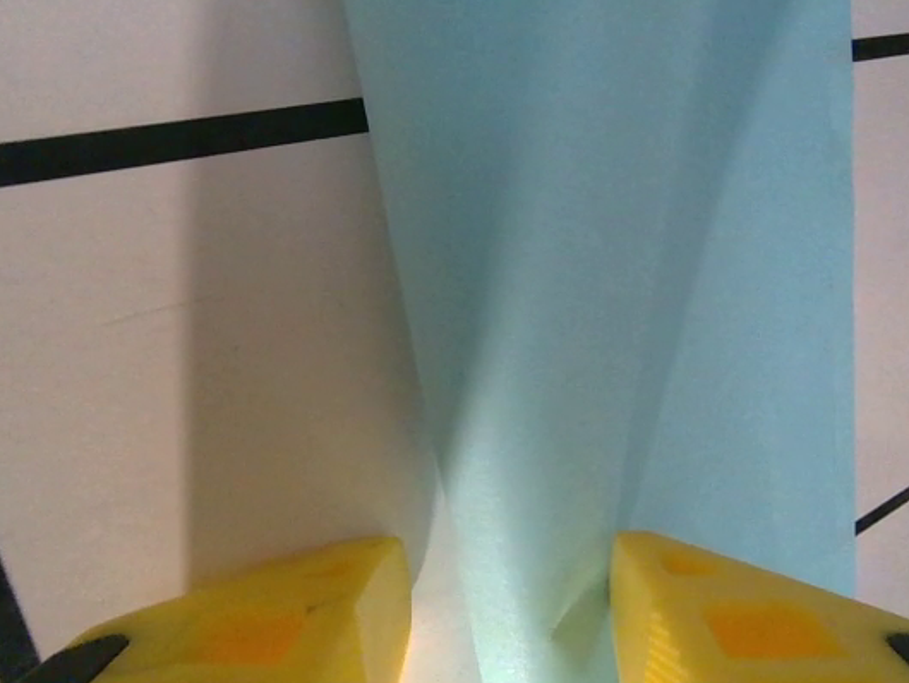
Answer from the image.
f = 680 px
Prompt: To line the hand up with the blue paper sheet at (606,83), how far left or right, and how far up or down? Answer in a sentence.
Response: To point right at the blue paper sheet at (606,83), I need to shift 1.4 cm to the right and 5.9 cm up.

Prompt: tcp to the blue paper sheet at (606,83) along the approach axis, how far
Answer in a sentence.
Response: The along-axis distance from the fingertips to the blue paper sheet at (606,83) works out to 2.8 cm.

